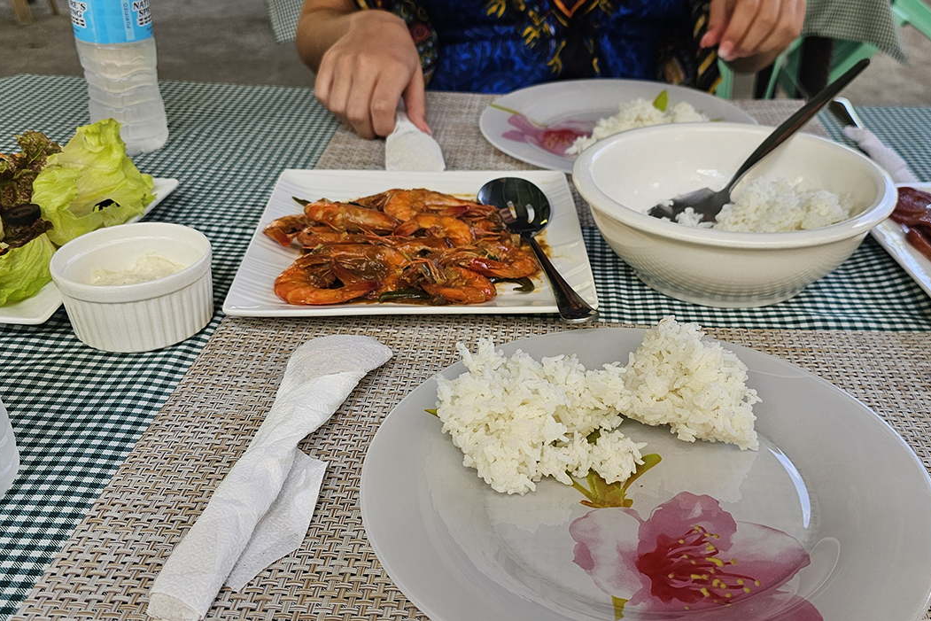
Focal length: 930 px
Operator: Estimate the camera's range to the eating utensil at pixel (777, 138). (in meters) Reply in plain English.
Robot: The eating utensil at pixel (777, 138) lies at roughly 0.660 meters from the camera.
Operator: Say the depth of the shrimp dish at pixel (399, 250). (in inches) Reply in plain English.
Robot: The depth of the shrimp dish at pixel (399, 250) is 23.6 inches.
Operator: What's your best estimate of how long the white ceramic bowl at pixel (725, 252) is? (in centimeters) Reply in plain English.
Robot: The true length of the white ceramic bowl at pixel (725, 252), not its pixel size, is 19.6 centimeters.
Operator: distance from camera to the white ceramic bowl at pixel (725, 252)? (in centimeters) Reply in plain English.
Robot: The distance from the camera to the white ceramic bowl at pixel (725, 252) is 55.3 centimeters.
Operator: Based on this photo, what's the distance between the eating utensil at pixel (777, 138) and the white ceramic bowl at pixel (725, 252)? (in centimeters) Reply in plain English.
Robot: In the real scene, the eating utensil at pixel (777, 138) and the white ceramic bowl at pixel (725, 252) are separated by 14.9 centimeters, point to point.
